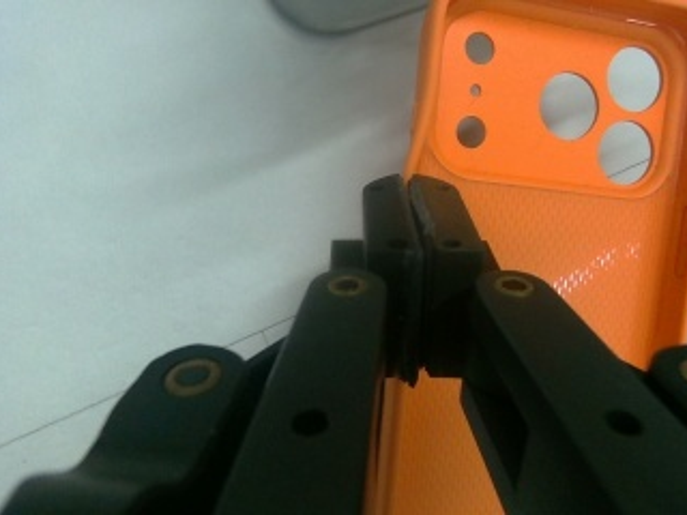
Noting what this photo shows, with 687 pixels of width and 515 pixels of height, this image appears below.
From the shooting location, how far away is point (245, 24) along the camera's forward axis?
141mm

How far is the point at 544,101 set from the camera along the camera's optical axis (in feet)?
0.493

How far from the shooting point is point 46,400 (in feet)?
0.430

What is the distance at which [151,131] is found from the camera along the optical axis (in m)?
0.137

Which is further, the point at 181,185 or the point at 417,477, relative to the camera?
the point at 181,185

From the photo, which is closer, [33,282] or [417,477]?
[417,477]

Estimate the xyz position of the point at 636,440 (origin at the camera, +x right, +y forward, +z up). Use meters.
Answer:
(0.029, 0.044, -0.018)

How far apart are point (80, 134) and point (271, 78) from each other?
0.056m

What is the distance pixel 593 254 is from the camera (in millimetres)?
107

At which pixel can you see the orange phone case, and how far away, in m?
[563,247], 0.107 m

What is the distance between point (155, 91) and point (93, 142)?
2.3cm

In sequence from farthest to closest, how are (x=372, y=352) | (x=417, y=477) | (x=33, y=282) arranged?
(x=33, y=282) → (x=417, y=477) → (x=372, y=352)

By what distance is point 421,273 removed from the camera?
0.082m

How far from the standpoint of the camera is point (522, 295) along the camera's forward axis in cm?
7.2

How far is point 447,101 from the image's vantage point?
0.111 m

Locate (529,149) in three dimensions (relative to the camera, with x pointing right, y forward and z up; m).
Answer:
(0.044, 0.108, 0.026)

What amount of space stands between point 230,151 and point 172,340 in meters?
0.057

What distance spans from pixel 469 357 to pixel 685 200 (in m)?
0.083
